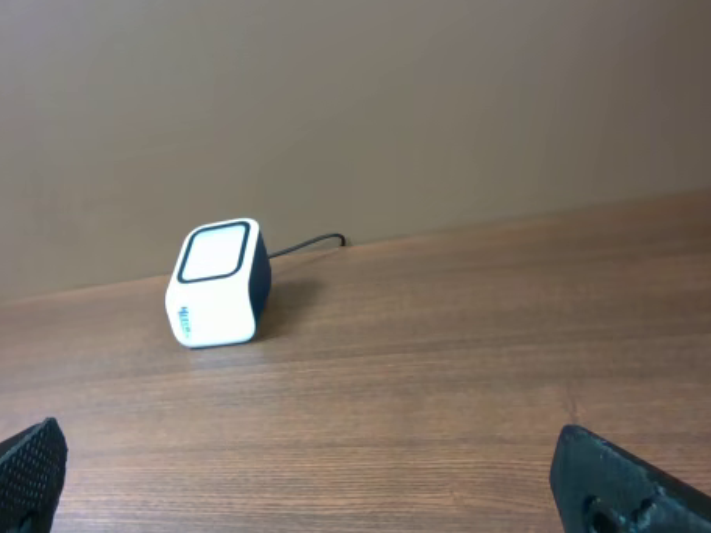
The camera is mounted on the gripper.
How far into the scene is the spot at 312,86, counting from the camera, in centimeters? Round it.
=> Looks like 55 cm.
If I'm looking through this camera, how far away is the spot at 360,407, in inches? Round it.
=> 15 in, roughly.
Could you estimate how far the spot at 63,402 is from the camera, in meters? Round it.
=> Around 0.46 m.
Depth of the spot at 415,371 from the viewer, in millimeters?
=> I'd estimate 404 mm.
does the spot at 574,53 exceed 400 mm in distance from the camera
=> yes
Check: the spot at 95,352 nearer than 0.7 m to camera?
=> yes
